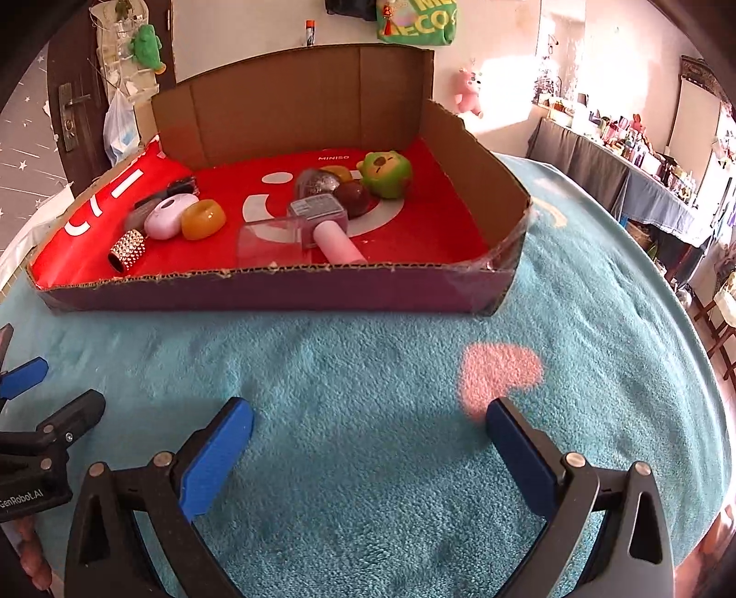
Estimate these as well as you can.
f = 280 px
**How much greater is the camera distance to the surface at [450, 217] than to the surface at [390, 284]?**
56 millimeters

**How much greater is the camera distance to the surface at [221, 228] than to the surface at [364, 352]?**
55 millimeters

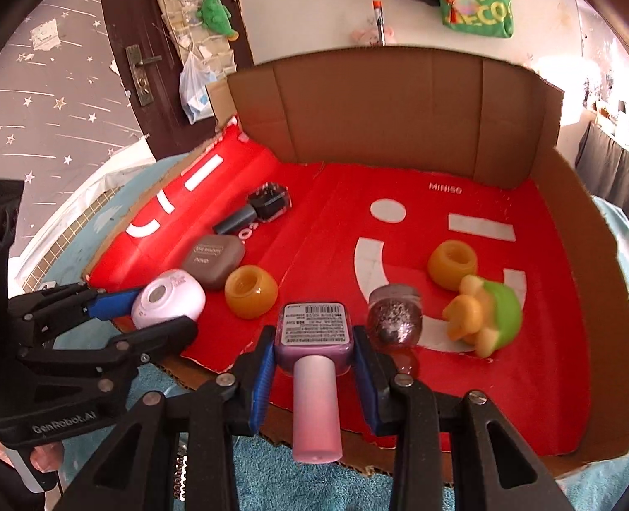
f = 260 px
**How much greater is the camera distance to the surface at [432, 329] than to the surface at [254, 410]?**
69 millimeters

